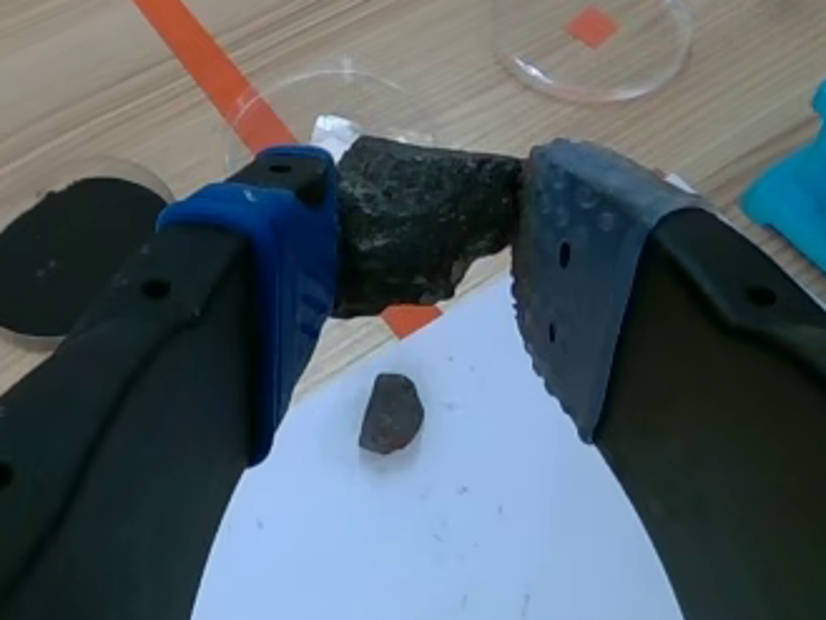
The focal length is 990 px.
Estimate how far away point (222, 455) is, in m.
0.107
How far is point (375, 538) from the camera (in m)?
0.316
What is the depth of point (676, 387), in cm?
10.1
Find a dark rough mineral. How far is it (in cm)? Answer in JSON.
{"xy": [395, 412], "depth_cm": 32.4}
